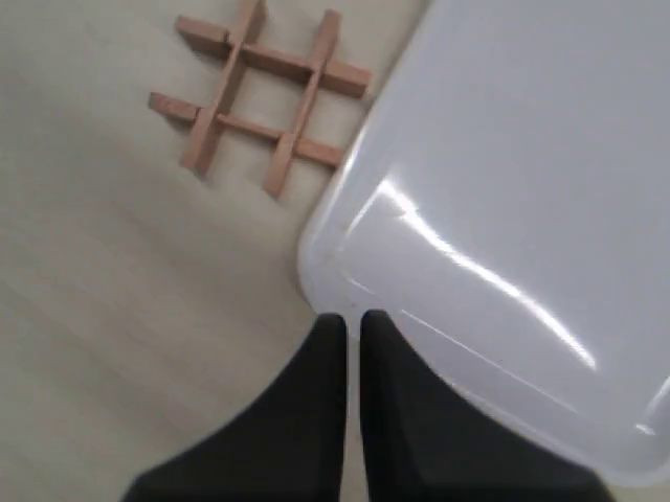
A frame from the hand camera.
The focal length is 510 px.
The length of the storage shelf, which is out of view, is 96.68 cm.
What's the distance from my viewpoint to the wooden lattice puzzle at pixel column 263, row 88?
22.1 cm.

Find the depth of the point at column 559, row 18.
23.0 cm.

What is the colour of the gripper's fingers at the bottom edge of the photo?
The gripper's fingers are black.

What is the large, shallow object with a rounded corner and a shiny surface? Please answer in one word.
Tray

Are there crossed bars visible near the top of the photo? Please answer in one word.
Yes

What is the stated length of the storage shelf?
The stated length of the storage shelf is 96.68 cm.

